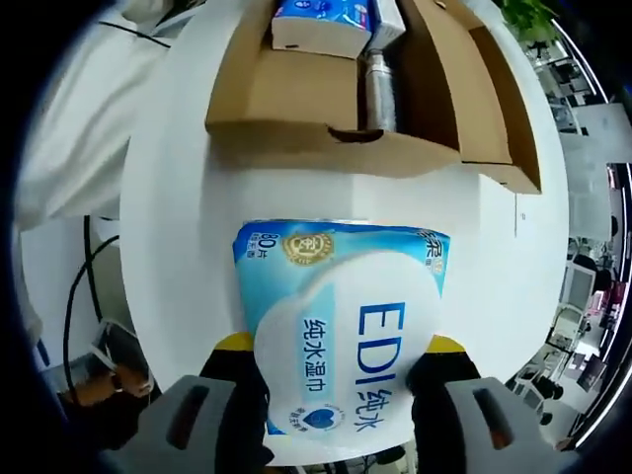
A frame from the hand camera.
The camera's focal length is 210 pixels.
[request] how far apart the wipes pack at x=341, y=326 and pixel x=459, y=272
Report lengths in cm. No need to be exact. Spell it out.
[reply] twenty-three centimetres
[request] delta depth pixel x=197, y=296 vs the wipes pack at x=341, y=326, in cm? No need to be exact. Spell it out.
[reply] ten centimetres
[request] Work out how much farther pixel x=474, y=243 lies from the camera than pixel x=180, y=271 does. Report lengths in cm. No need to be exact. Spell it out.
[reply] eight centimetres
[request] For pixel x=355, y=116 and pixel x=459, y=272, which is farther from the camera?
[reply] pixel x=459, y=272
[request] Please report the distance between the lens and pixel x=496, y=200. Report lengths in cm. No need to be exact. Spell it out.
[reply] twenty-five centimetres
